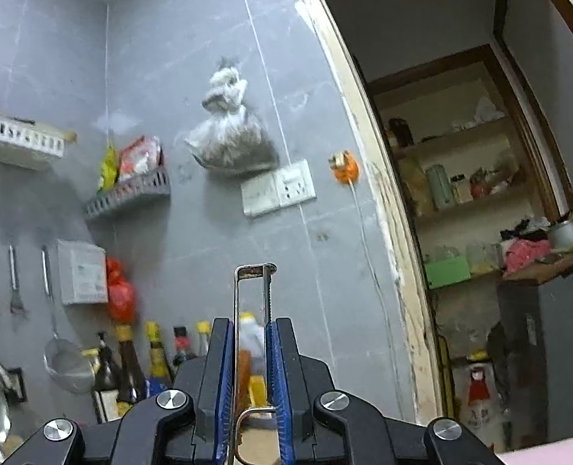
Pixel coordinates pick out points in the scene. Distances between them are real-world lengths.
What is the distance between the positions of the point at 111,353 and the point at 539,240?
5.935 feet

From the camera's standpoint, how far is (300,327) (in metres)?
0.778

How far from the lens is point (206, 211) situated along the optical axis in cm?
89.8

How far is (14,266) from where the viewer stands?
0.687 m

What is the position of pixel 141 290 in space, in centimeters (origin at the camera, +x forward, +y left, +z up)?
(96.1, 39.9, -16.2)

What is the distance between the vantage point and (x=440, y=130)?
6.436 feet

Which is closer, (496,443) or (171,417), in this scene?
(171,417)

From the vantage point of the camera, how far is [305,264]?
2.589 feet

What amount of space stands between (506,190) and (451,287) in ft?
1.992

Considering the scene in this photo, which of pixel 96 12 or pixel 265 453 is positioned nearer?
pixel 265 453

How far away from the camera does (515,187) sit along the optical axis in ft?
5.644

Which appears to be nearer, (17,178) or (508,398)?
(17,178)

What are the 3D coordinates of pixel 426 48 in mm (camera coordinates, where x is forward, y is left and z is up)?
(1855, -840, 1059)

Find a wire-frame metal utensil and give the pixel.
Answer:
(251, 274)

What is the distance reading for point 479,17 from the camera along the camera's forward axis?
159.0 cm

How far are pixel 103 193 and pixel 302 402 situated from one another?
3.196 ft

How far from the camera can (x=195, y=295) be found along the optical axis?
0.887 meters

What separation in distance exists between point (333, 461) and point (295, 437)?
10mm
